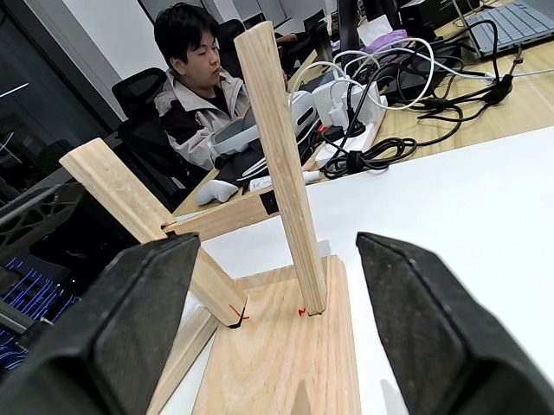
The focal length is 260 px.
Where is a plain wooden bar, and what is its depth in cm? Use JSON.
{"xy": [256, 47], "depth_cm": 14.8}
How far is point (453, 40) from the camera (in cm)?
57.3
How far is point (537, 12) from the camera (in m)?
0.538
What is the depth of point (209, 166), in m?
0.950
